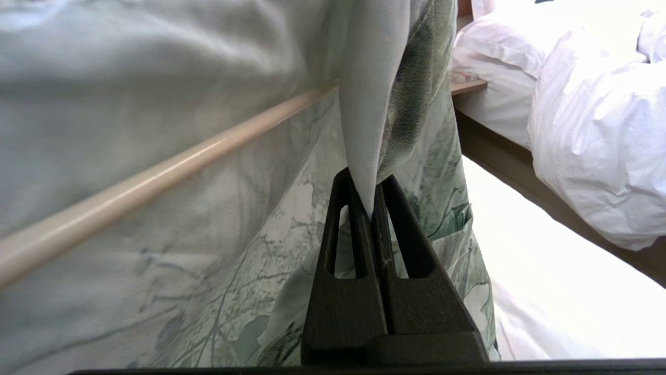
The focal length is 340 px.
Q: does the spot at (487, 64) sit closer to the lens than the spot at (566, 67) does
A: Nope
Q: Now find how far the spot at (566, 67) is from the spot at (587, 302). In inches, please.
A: 28.3
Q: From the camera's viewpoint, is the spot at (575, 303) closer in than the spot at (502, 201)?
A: Yep
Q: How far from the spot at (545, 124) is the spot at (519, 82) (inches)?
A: 11.2
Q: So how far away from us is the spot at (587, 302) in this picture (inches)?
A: 15.9
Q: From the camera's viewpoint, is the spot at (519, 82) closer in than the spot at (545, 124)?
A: Nope
